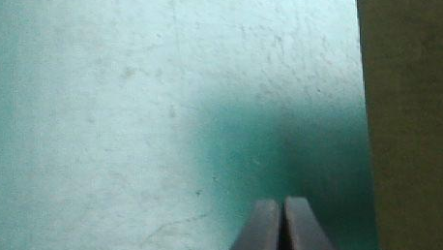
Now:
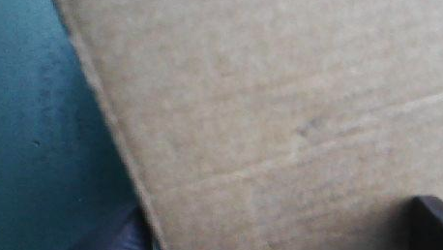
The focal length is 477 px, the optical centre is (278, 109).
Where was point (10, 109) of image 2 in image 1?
[245, 152]
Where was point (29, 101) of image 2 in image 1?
[258, 146]
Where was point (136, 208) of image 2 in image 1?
on the gripper
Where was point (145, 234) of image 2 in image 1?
on the gripper
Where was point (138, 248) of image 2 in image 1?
on the gripper
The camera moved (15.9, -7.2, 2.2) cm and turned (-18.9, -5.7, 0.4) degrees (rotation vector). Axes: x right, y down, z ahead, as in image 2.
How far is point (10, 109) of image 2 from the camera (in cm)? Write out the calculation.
Same point in image 1: (245, 152)
Lens distortion: small
Corrected for the turn = (245, 152) rotated by (18.9, 5.7, -0.4) degrees = (292, -8)
Shift in x = 292 - 10 = 282 px
Pixels from centre = 292 - 278 = 14 px
Depth = (focal length · move right - pixels from centre · move ahead) / shift = (477 · 15.9 - 14 · 2.2) / 282 = (7584.3 - 30.8) / 282 = 7553.5 / 282 = 26.8 cm
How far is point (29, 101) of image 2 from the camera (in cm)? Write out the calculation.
Same point in image 1: (258, 146)
Lens distortion: small
Corrected for the turn = (258, 146) rotated by (18.9, 5.7, -0.4) degrees = (306, -14)
Shift in x = 306 - 29 = 277 px
Pixels from centre = 306 - 278 = 28 px
Depth = (focal length · move right - pixels from centre · move ahead) / shift = (477 · 15.9 - 28 · 2.2) / 277 = (7584.3 - 61.6) / 277 = 7522.7 / 277 = 27.2 cm
